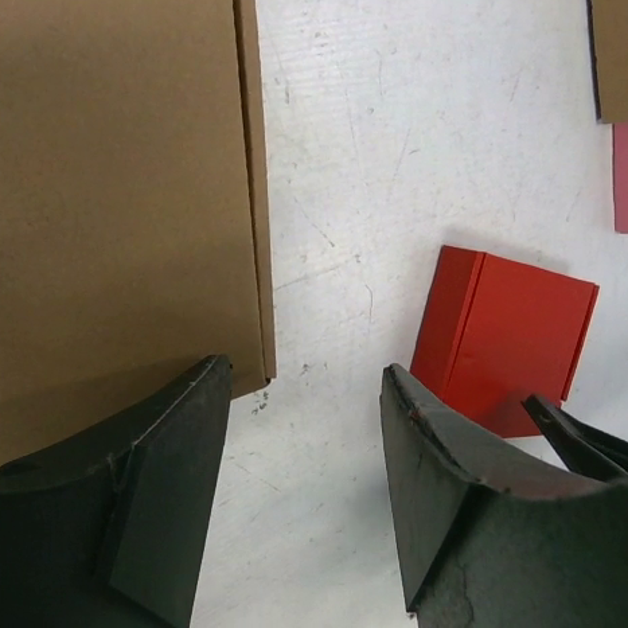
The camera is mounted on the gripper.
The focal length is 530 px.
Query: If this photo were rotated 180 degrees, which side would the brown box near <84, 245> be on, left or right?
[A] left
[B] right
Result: [B]
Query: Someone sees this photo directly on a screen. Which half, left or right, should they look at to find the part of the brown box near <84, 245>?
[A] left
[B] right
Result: [A]
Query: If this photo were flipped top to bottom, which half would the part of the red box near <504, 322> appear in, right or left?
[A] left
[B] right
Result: [B]
